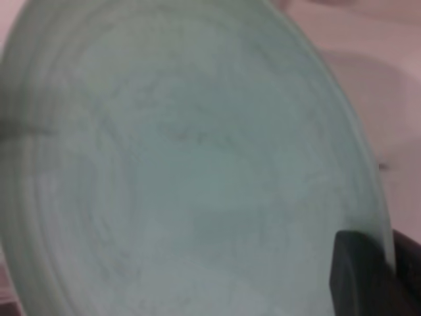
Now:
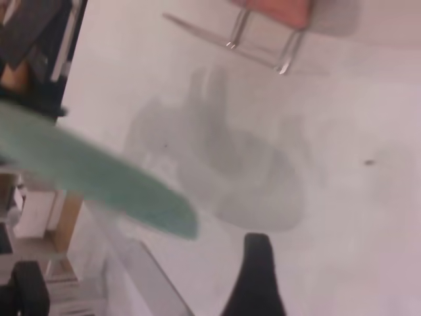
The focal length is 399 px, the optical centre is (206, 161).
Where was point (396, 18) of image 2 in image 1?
out of view
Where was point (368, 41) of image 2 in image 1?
[387, 17]
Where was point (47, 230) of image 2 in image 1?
out of view
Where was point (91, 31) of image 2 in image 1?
out of view
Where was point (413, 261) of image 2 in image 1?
out of view
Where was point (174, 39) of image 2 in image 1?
out of view
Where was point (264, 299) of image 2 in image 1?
on the gripper
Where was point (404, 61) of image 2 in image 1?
out of view
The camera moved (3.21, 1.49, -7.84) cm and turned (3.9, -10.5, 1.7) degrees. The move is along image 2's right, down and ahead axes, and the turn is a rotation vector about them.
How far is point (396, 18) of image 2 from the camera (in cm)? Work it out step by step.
Same point in image 1: out of view, so can't triangulate
Depth by eye: about 30.3 cm
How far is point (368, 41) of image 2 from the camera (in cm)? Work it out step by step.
Same point in image 1: (387, 17)
Lens distortion: small
With the camera's turn undone = (387, 17) rotated by (-3.9, 10.5, -1.7) degrees = (474, 27)
Disparity in x = 474 - 368 = 106 px
Pixels from centre = 474 - 206 = 268 px
Depth = (focal length * move right - pixels from centre * move ahead) / disparity = (399 * 3.21 - 268 * (-7.84)) / 106 = (1280.79 - (-2101.12)) / 106 = 3381.91 / 106 = 31.9 cm
